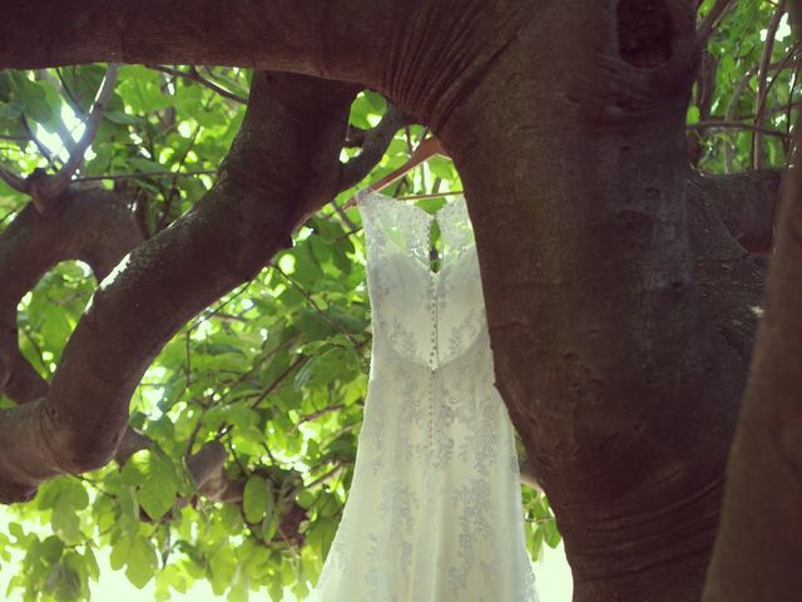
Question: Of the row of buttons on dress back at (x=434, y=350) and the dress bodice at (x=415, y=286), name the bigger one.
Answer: The row of buttons on dress back

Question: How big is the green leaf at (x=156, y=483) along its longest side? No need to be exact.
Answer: 18 cm

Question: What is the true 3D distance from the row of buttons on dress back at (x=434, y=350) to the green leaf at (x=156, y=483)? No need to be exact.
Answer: 92 cm

